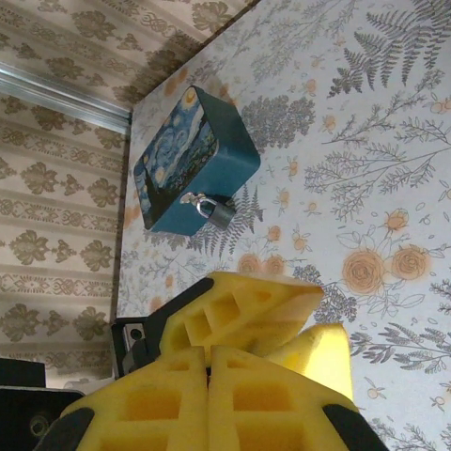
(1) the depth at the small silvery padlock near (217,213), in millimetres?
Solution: Its depth is about 478 millimetres.
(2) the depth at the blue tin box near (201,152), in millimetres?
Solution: Its depth is about 441 millimetres.
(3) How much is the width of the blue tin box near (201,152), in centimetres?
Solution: Around 20.3 centimetres, I'd say.
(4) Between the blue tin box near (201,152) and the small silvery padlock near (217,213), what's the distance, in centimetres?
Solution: Estimated: 8.4 centimetres.
